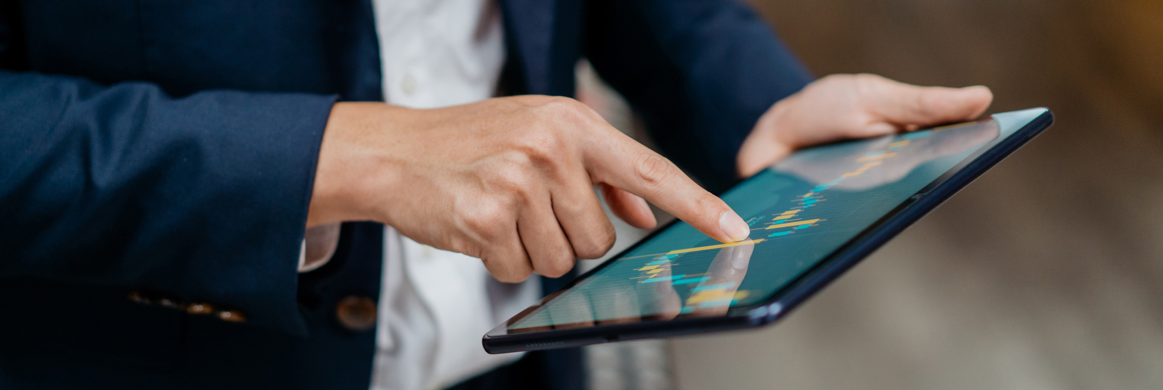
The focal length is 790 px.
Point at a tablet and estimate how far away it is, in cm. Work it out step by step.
Location: (780, 243)
Edge pixels: (487, 350), (1050, 113)
Size in pixels = √((1050 − 487)² + (350 − 113)²) = 611 px
Actual size ≈ 27.0 cm
Distance from the camera = focal length × actual size / size in pixels = 790 × 27.0 / 611 = 34.9 cm
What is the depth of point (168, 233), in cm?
39.5
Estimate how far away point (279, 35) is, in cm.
46.4
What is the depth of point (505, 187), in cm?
36.7
